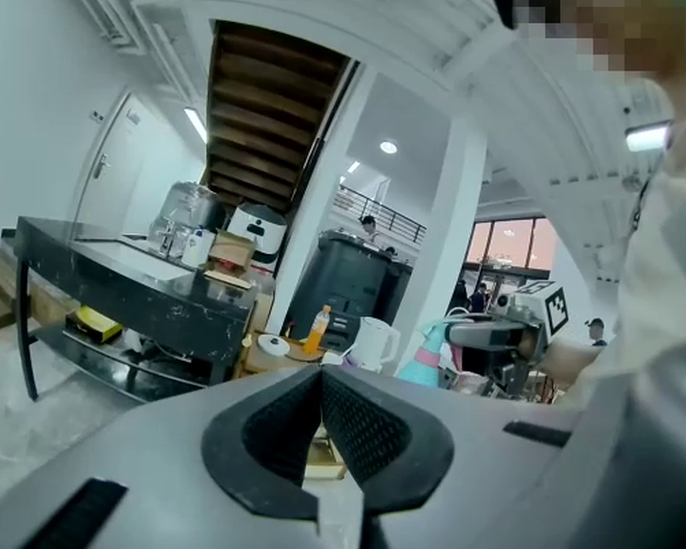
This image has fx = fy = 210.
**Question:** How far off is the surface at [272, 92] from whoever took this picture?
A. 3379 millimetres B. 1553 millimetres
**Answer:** B. 1553 millimetres

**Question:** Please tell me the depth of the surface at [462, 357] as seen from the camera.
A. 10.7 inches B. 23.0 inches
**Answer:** A. 10.7 inches

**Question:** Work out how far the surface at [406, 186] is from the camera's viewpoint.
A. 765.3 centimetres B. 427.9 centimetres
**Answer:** A. 765.3 centimetres

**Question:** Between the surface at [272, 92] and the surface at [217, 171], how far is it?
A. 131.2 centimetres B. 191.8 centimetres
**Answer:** A. 131.2 centimetres

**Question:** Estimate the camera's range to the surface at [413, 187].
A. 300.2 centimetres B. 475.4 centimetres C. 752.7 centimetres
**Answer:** C. 752.7 centimetres

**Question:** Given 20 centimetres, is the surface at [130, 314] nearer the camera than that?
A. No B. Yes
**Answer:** A. No

